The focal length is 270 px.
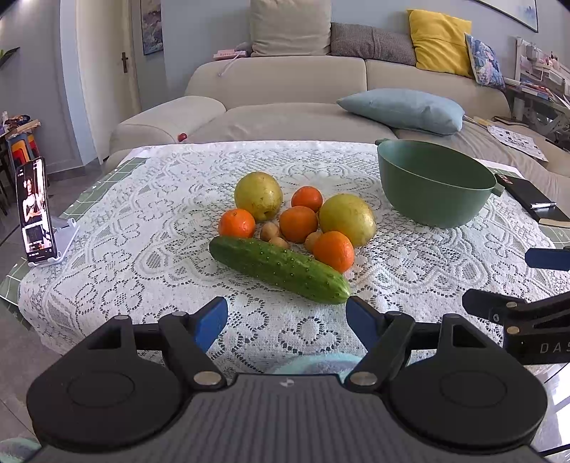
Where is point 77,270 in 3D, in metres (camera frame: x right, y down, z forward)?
(-0.299, 0.047, 0.291)

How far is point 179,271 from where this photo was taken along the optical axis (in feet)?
0.961

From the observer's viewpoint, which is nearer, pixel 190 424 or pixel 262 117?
pixel 190 424

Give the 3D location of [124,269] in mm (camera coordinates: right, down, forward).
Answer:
(-208, 40, 295)

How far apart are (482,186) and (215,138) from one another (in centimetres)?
72.7

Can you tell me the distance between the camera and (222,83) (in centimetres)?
123.9

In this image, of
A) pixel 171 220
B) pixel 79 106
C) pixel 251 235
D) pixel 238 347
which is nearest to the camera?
pixel 238 347

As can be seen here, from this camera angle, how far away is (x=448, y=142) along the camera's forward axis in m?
0.725

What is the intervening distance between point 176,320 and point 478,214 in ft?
1.560

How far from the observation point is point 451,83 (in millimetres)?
1096

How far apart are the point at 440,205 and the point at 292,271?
0.212m

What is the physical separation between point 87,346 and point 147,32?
319.4 cm

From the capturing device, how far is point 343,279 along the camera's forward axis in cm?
23.9

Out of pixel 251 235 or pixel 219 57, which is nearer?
pixel 251 235

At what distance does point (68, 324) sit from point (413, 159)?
585 millimetres

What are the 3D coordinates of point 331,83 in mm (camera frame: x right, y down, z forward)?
(232, -799, 1197)

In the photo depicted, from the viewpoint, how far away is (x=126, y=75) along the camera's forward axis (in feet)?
7.076

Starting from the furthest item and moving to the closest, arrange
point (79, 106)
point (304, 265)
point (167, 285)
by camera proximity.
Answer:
point (79, 106) → point (167, 285) → point (304, 265)

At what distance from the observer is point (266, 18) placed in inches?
42.57

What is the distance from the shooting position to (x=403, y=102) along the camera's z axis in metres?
0.761

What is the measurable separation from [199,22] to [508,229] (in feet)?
5.972

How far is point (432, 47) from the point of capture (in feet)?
3.387

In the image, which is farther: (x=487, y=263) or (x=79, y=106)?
(x=79, y=106)
